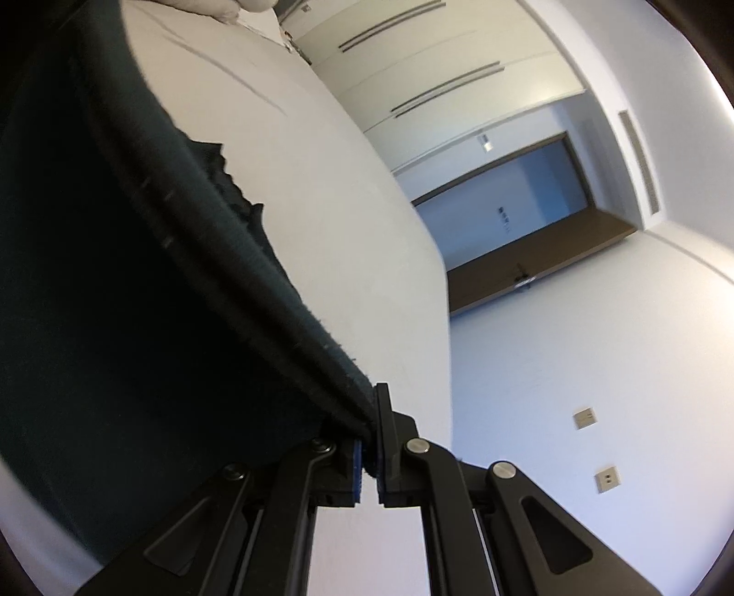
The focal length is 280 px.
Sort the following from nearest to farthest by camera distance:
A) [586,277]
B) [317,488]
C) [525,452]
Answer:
[317,488] → [525,452] → [586,277]

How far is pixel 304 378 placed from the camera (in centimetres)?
7.2

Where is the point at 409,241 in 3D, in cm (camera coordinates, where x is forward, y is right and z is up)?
(89.4, 13.6, 23.3)

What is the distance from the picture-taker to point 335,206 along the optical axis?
0.497 metres

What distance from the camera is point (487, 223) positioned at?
2630 millimetres

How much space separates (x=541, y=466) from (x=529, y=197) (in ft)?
8.258

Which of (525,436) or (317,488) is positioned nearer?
(317,488)

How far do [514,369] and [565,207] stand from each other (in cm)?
212.5

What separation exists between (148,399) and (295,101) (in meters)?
0.736

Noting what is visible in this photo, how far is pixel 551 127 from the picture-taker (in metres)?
1.648

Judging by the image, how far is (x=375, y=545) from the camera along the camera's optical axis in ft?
0.679

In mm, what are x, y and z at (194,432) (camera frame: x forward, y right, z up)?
(137, -105, -73)

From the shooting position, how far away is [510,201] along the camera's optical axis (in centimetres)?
245.0

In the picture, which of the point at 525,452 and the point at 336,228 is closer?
the point at 336,228

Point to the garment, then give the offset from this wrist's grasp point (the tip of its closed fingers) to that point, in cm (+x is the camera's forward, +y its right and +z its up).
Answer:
[138,298], offset (0.6, -14.7, 4.5)

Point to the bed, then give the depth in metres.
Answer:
(344, 206), 0.537 metres

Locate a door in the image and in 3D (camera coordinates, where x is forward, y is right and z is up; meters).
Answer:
(528, 193), at (2.353, 1.632, 1.219)

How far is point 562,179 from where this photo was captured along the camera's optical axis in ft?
6.800

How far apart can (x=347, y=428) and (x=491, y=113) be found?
2.281 m

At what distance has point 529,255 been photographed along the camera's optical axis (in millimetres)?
1966
